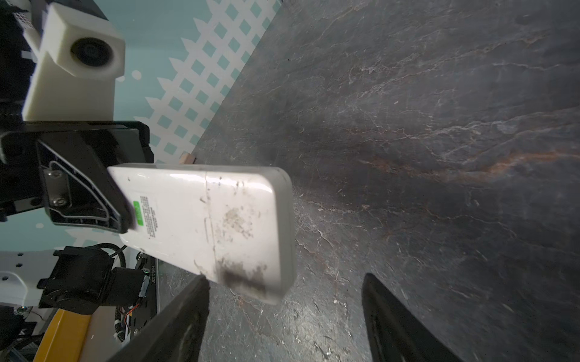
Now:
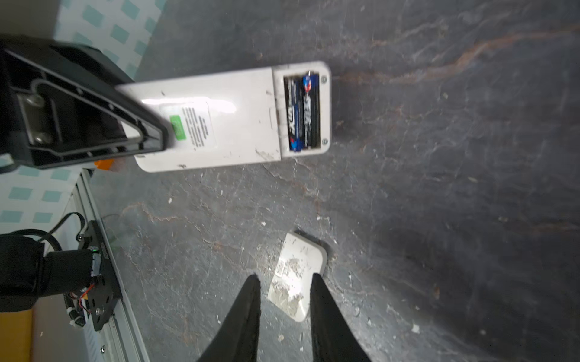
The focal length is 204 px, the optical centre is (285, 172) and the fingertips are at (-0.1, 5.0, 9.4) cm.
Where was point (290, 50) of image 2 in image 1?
[328, 129]
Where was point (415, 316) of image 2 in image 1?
out of view
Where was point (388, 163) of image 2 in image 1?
[411, 262]
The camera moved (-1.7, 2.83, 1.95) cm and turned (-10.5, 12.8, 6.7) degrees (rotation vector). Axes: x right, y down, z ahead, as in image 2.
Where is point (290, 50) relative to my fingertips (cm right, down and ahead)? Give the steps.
In image 1: (328, 129)
Lens distortion: small, but non-square pixels can throw off triangulation
Depth by eye ~ 22.7 cm
Right of the camera ~ 0.6 cm
Down from the camera ~ -12.8 cm
Offset = (right, down, depth) - fingertips = (0.6, -12.8, 22.7) - (-0.1, 5.0, 9.4) = (0.7, -17.8, 13.3) cm
Is that point where the fingertips would close? no
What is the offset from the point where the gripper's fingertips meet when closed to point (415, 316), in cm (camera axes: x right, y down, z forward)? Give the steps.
In image 1: out of view, so can't triangulate
Depth by eye ~ 12.6 cm
Right of the camera ~ 8.1 cm
Down from the camera ~ 8.4 cm
Offset = (right, down, depth) - fingertips = (8.1, 8.4, 12.6) - (-0.1, 5.0, 9.4) = (8.2, 3.4, 3.2) cm
Is that point where the fingertips would close? no
